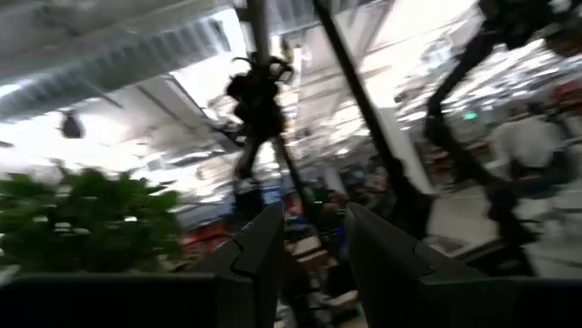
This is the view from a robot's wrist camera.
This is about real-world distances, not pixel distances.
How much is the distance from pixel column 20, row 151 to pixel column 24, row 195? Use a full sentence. The distance from pixel column 20, row 151 to pixel column 24, row 195 is 409.0cm.
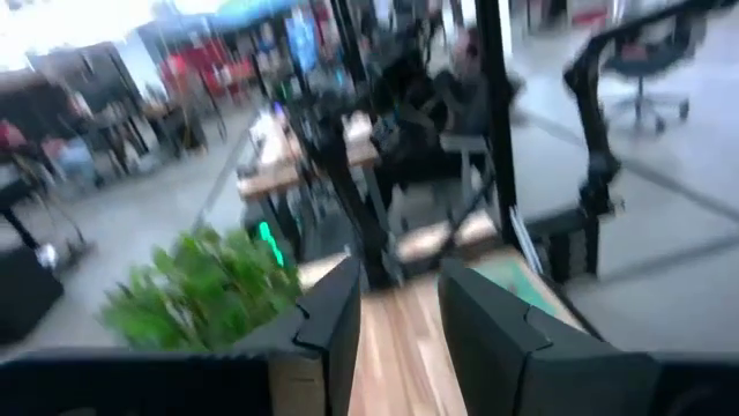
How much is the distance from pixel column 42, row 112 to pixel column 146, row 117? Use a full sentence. The distance from pixel column 42, row 112 to pixel column 146, row 117 is 120.1cm.
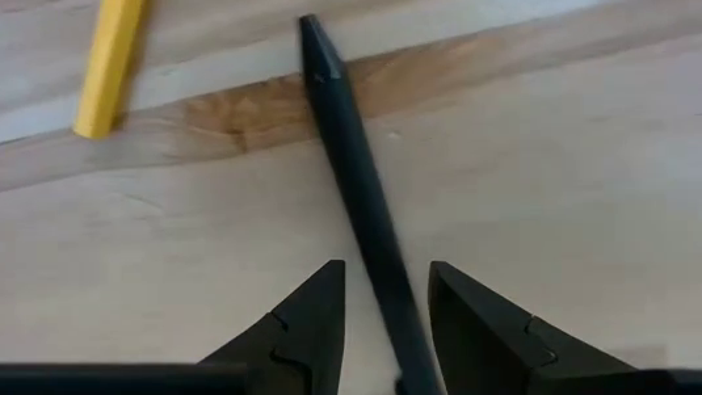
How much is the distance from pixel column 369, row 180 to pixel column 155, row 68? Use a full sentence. The distance from pixel column 369, row 180 to pixel column 155, row 68 is 5.4cm.
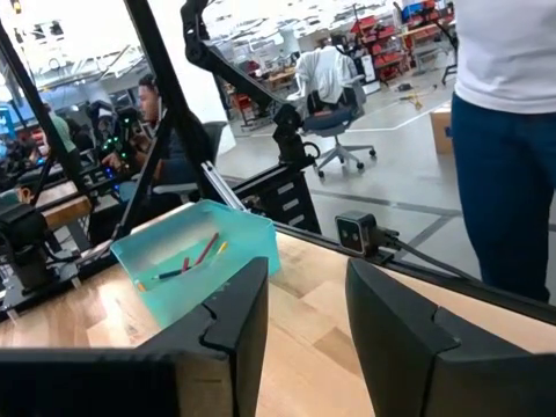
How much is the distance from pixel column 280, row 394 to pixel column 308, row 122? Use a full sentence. The distance from pixel column 280, row 394 to pixel column 308, row 122 is 357.5cm.
